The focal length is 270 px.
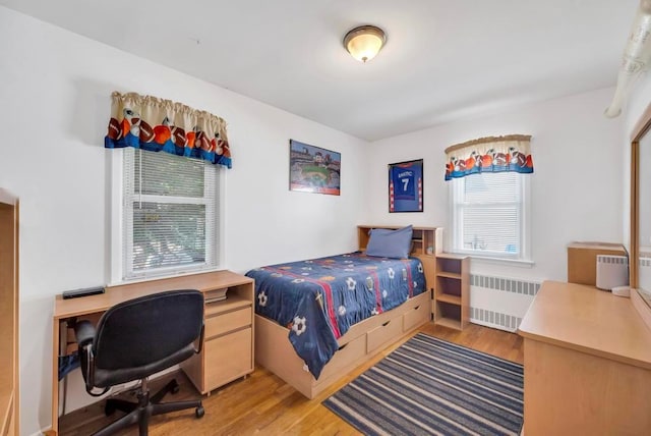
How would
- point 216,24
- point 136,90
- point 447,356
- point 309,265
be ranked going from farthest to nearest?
point 309,265
point 447,356
point 136,90
point 216,24

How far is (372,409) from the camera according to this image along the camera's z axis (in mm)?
1789

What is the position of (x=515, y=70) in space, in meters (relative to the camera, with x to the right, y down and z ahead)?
(1.58, -1.23, 2.22)

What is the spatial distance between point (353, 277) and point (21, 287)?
2223mm

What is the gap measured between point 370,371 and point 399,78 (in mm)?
2529

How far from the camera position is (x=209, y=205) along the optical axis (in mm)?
2516

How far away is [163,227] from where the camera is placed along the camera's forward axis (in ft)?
7.32

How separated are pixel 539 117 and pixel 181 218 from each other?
3732mm

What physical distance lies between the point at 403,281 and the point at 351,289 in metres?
0.87

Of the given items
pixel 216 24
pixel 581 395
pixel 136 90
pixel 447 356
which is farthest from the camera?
pixel 447 356

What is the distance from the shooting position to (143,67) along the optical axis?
2094 mm

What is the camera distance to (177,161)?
2303 millimetres

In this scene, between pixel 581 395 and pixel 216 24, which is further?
pixel 216 24

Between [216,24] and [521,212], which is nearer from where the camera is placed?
[216,24]

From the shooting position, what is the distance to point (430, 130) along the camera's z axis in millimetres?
3643

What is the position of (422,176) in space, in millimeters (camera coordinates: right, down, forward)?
(1351, -573, 3701)

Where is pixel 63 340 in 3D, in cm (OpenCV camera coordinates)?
(-157, 74, 160)

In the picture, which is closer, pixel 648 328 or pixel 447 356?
pixel 648 328

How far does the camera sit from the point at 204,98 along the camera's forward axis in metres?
2.43

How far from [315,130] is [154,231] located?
2214 mm

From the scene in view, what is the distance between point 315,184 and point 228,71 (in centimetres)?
161

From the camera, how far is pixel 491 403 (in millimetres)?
1833

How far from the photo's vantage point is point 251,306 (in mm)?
2135
